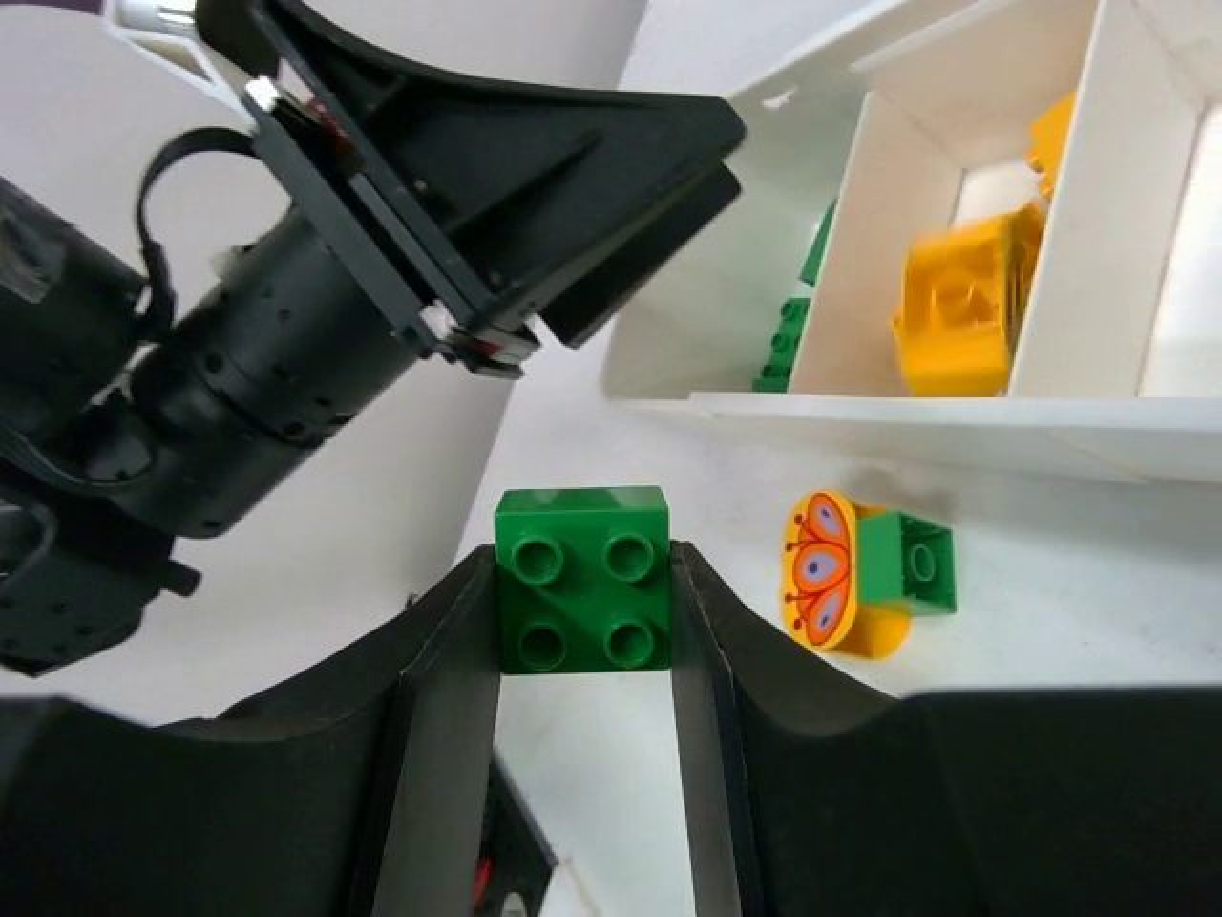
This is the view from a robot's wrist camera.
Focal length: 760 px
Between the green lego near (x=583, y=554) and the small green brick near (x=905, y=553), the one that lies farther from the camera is the small green brick.
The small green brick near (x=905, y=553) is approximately 3.6 cm in width.
